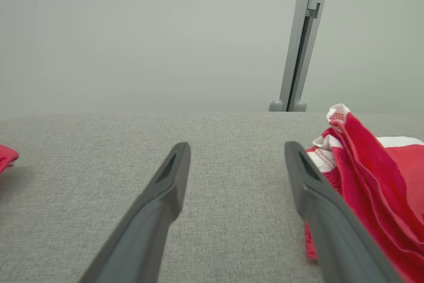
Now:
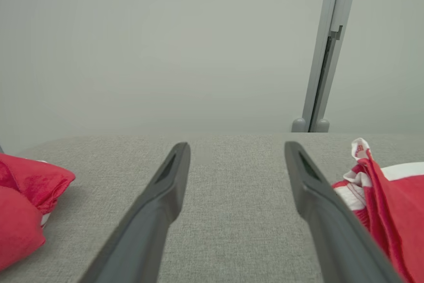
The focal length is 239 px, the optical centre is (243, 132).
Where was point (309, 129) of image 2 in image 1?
[286, 111]
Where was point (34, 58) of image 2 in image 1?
out of view
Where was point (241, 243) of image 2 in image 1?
[200, 222]
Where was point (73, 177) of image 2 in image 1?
[16, 156]
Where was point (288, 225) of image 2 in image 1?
[252, 202]
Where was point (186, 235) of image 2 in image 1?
hidden
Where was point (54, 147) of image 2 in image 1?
[4, 126]
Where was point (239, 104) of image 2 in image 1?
[215, 84]
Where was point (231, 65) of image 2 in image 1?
[205, 43]
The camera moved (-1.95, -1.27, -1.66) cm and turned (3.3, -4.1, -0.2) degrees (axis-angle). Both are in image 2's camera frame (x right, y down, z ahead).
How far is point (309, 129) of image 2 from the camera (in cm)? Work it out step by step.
Match in image 1: (286, 111)
Lens distortion: small
With the camera's turn undone = (286, 111) rotated by (-3.3, 4.1, 0.2) degrees = (304, 125)
Parallax in x = 304 - 309 = -5 px, too small to triangulate
Estimated depth ≈ 76.4 cm
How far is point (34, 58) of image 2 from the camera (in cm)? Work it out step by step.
Match in image 1: out of view, so can't triangulate
Estimated depth ≈ 59.2 cm
